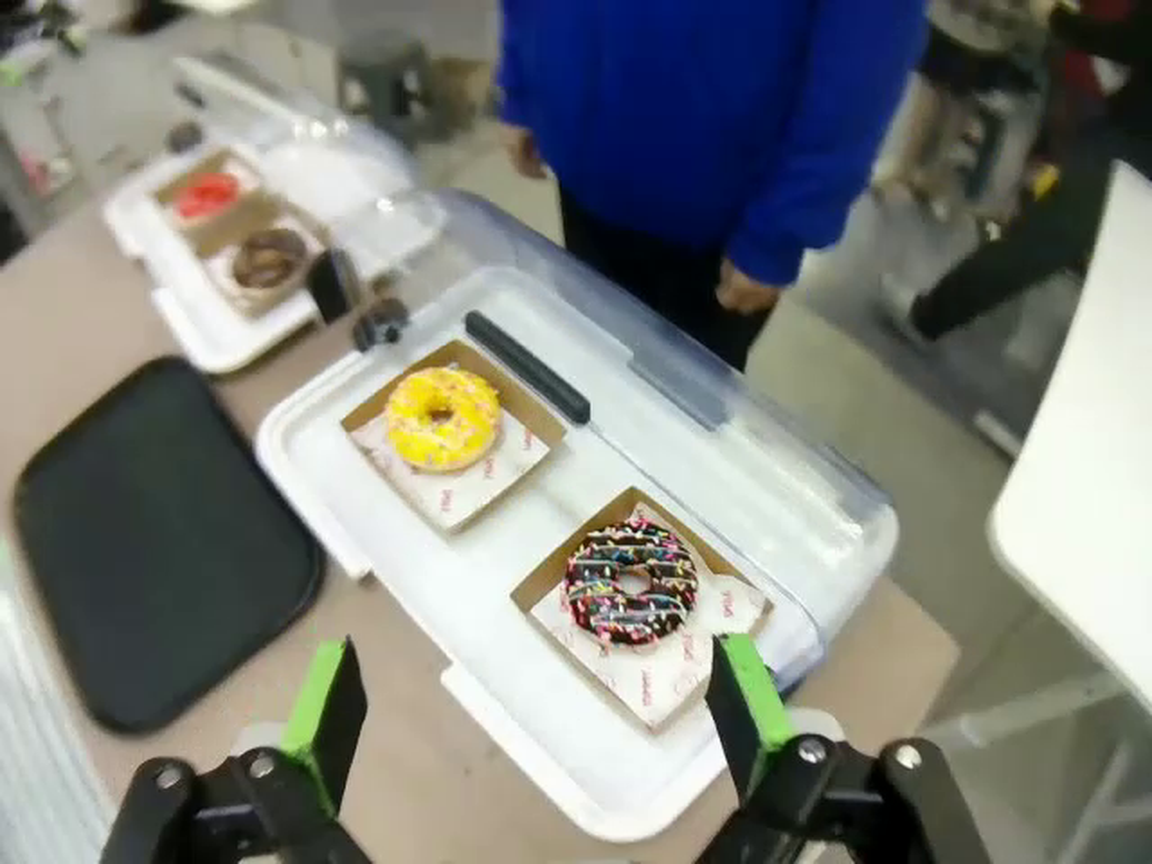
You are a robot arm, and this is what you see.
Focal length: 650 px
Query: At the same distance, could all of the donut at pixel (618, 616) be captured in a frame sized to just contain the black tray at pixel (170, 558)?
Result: Yes
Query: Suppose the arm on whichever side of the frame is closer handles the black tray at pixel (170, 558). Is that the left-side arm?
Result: Yes
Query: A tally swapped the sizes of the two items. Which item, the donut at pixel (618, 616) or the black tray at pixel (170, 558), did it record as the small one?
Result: The black tray
